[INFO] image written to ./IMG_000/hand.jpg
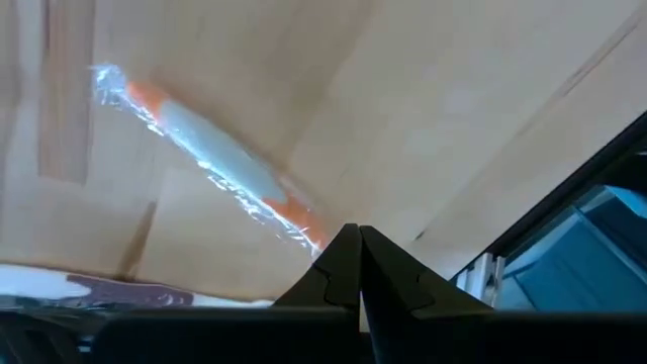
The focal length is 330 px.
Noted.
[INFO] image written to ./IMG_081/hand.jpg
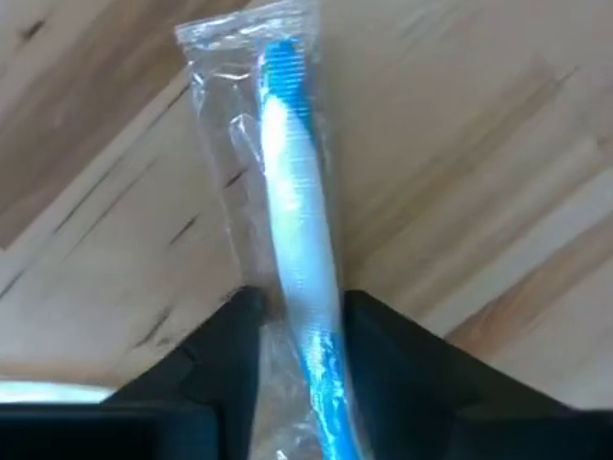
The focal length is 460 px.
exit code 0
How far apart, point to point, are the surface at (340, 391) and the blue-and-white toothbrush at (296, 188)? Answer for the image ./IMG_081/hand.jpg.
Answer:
around 1.8 inches
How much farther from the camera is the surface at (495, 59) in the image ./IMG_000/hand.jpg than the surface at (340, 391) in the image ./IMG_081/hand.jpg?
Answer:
1.2 inches
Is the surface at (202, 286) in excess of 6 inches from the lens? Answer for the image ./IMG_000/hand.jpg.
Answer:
yes
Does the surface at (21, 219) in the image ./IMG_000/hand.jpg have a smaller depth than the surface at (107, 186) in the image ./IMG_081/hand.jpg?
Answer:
no
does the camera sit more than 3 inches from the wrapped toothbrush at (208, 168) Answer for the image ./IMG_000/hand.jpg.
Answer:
yes
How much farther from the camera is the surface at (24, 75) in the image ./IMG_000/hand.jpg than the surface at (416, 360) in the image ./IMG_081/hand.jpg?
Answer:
1.3 inches
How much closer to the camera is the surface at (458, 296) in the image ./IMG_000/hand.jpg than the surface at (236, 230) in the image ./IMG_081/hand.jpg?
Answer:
1.4 inches
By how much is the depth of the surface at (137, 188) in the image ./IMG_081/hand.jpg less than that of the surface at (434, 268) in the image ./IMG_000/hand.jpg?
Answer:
5.0 inches
